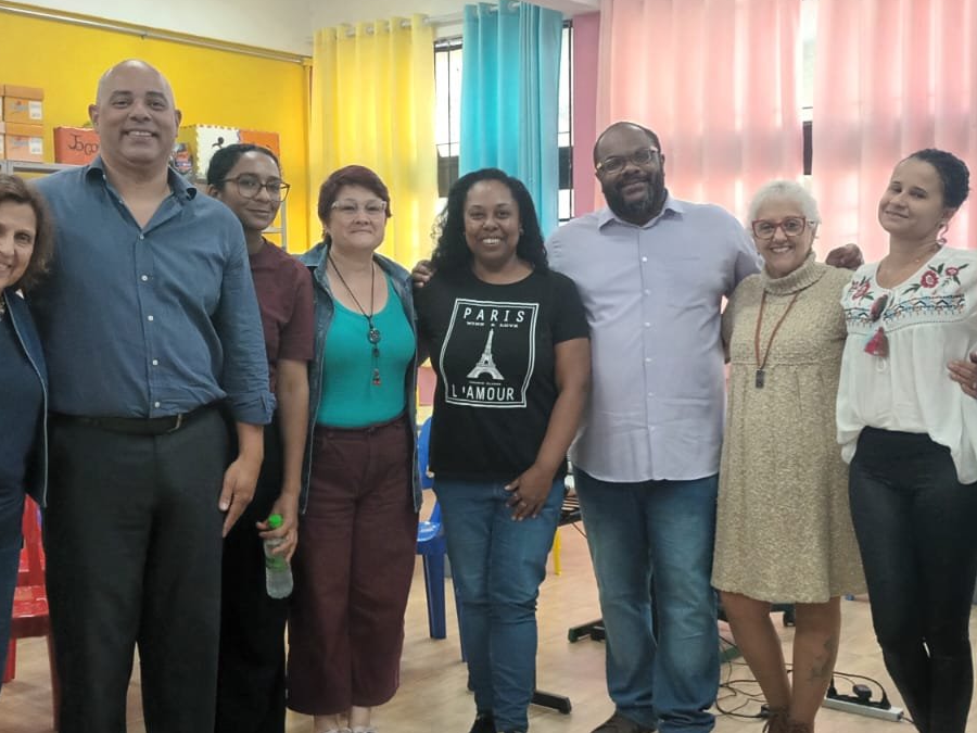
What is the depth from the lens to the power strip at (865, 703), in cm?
345.9
